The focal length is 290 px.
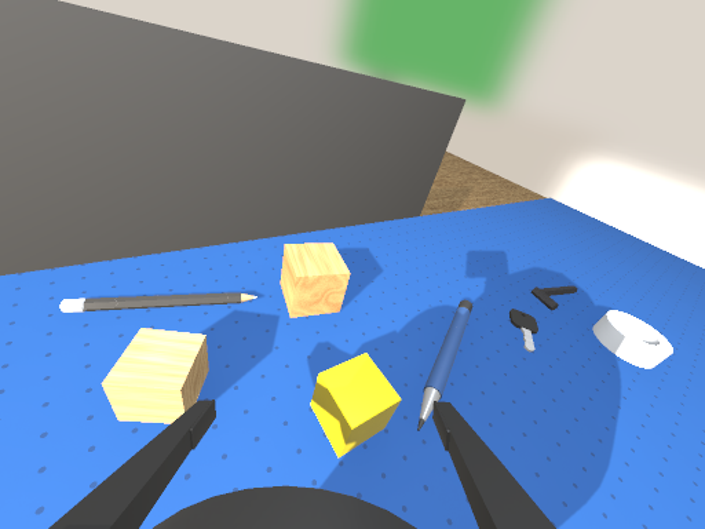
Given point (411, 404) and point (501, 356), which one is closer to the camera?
point (411, 404)

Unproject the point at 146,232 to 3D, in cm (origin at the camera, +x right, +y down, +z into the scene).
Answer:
(-37.3, -5.9, 53.2)

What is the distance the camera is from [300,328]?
204mm

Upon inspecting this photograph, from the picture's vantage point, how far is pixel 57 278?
0.628 ft

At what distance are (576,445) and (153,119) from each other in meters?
0.61

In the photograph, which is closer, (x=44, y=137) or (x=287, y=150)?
(x=44, y=137)

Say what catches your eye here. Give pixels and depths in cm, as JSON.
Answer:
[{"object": "block", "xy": [353, 402], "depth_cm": 13.7}, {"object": "marker", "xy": [444, 361], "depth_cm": 19.5}, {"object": "hex key", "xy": [545, 292], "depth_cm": 30.8}, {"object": "pencil", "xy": [152, 302], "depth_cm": 18.6}, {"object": "cube", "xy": [157, 376], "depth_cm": 12.6}]

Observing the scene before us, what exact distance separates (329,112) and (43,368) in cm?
59.1

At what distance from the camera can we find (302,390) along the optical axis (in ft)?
0.55

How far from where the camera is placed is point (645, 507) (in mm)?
159

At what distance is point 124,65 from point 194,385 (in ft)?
1.54

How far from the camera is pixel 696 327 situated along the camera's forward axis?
0.34 metres

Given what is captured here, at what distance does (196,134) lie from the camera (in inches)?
19.19

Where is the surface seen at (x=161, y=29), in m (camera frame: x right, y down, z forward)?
(-0.256, -0.315, 0.394)

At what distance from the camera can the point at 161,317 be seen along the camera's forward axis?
0.19 metres

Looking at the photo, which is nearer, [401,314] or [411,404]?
[411,404]

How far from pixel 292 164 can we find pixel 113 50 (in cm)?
30.9

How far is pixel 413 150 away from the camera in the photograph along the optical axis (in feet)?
2.65
